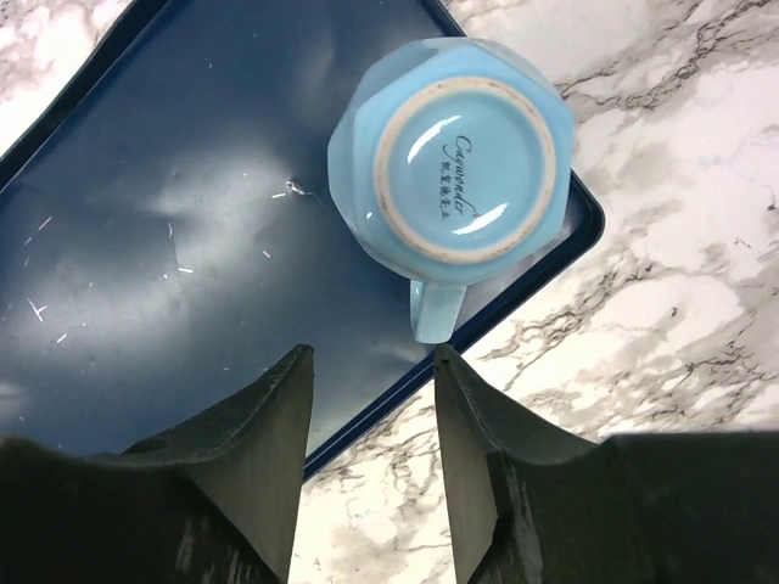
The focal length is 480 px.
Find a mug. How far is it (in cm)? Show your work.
Location: (450, 149)
Opposite edges: (363, 247), (542, 75)
Size in pixels = sqrt((542 - 363)^2 + (247 - 75)^2) = 248 px
True size: about 6.6 cm
Depth = focal length * true size / size in pixels = 480 * 6.6 / 248 = 12.8 cm
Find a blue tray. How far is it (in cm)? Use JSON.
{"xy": [179, 270], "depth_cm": 24.3}
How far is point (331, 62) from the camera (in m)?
0.215
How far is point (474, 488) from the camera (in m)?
0.078
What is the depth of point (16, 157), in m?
0.223
